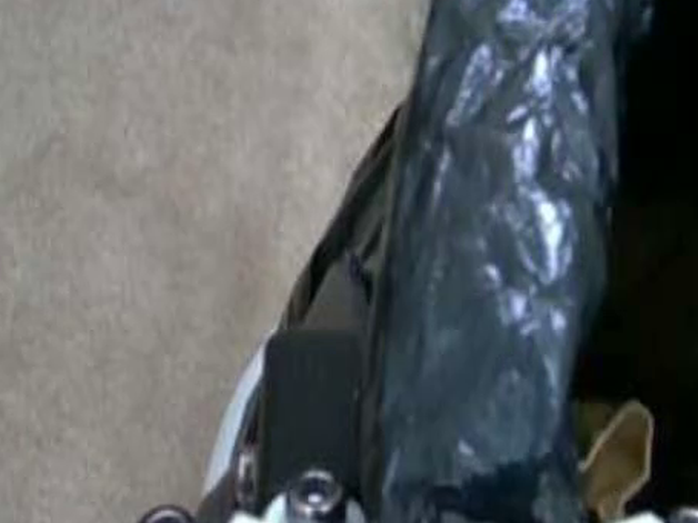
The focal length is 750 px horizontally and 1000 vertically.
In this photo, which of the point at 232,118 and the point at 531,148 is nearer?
the point at 531,148

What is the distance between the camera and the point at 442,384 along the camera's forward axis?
0.254 ft

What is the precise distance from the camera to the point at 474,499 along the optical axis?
3.03 inches

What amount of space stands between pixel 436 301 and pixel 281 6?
52.1 centimetres

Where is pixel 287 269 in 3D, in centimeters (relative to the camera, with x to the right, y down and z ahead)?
(-4.2, 0.4, 51.1)

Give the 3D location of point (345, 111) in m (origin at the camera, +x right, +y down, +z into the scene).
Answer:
(-0.003, -0.083, 0.564)

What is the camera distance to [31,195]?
0.470 m

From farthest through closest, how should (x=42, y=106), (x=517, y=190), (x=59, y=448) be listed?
(x=42, y=106) → (x=59, y=448) → (x=517, y=190)

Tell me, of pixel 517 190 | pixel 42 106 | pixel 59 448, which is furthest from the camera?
pixel 42 106

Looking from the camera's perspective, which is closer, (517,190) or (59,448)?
(517,190)

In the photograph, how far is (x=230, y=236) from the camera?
19.84 inches

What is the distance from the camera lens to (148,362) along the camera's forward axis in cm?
46.0

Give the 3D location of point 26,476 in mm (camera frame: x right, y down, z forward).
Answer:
(-185, 93, 416)

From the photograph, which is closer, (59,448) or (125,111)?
(59,448)

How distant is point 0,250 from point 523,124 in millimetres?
437

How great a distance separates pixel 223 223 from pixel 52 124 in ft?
0.400

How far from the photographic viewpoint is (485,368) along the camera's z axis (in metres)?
0.077

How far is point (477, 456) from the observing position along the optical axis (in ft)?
0.253

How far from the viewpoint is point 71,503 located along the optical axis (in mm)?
420

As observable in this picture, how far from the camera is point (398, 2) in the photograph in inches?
24.10

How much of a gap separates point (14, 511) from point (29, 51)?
233 mm
